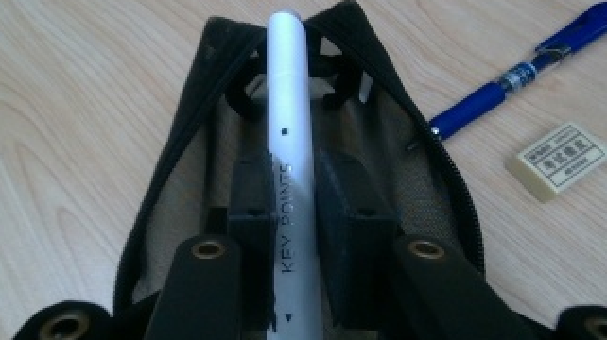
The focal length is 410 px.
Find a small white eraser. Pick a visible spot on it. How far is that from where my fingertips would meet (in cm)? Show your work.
Where the fingertips would meet: pixel (285, 191), depth ≈ 11.2 cm
Small white eraser: pixel (566, 153), depth ≈ 17.3 cm
Forward = object depth - fingertip depth = 17.3 - 11.2 = 6.1 cm
Right of the fingertips ≈ 12.4 cm
Down from the fingertips ≈ -1.2 cm
Straight-line distance = √(forward² + right² + down²) = √(6.1² + 12.4² + (-1.2)²) = 13.9 cm
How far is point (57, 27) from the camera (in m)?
0.25
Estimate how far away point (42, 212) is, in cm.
20.1
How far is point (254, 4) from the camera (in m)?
0.24
